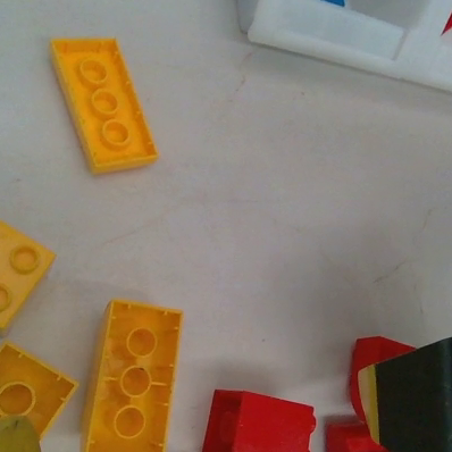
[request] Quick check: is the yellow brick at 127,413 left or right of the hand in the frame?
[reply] Left
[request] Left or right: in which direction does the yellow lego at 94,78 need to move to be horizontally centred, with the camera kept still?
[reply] Right
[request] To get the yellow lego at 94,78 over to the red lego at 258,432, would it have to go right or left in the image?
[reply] Right
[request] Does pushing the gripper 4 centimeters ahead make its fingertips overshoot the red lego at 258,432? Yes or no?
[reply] No
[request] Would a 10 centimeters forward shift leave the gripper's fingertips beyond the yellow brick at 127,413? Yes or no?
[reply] Yes
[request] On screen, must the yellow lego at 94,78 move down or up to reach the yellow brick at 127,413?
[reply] Down
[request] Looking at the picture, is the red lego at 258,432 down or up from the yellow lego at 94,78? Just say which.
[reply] Down
